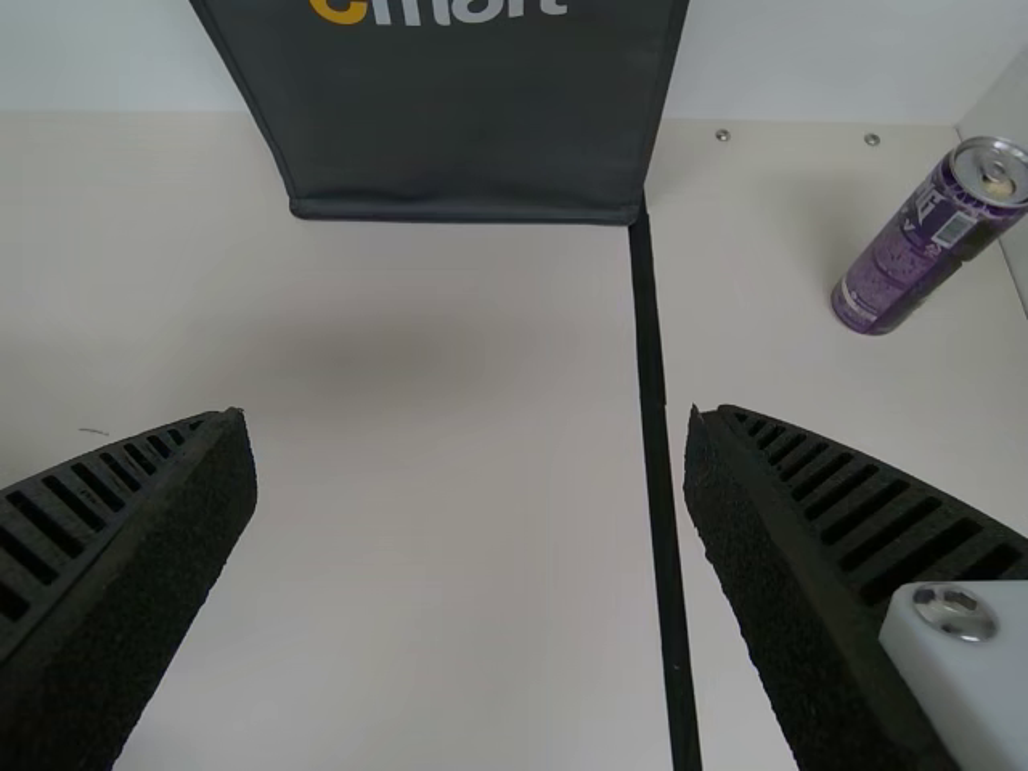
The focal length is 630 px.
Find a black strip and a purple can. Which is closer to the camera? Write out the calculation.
Black strip: pixel (644, 281), depth ≈ 51.3 cm
Purple can: pixel (972, 199), depth ≈ 36.9 cm
Depths: 36.9 < 51.3
Answer: purple can
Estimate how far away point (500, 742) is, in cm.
37.5
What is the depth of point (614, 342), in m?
0.489
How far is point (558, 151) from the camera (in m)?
0.469
